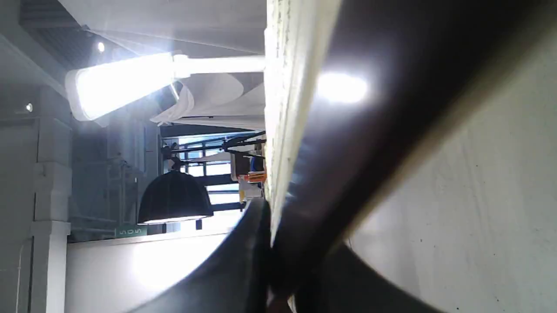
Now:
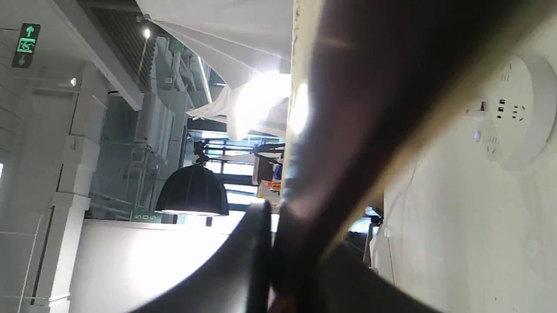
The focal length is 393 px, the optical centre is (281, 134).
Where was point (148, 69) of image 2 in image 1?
hidden
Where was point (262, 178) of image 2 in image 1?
[239, 173]
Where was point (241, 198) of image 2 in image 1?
[225, 197]
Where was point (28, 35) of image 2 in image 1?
out of view
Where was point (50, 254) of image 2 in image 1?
[38, 285]
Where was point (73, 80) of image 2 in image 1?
[28, 105]
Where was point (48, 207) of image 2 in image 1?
[27, 238]
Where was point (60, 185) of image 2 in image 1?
[36, 214]
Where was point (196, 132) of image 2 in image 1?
[172, 139]
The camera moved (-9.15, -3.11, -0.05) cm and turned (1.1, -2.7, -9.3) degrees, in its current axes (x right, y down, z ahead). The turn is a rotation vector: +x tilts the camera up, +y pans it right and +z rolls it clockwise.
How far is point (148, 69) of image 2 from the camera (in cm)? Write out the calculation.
Same point in image 1: hidden, so can't triangulate
Depth by eye ≈ 525.3 cm
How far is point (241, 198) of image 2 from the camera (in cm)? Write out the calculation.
Same point in image 1: (225, 197)
Lens distortion: small
Corrected for the turn = (225, 197) rotated by (-1.1, 2.7, 9.3) degrees = (234, 196)
Parallax in x = 234 - 241 = -7 px, too small to triangulate
Depth by eye ≈ 504.5 cm
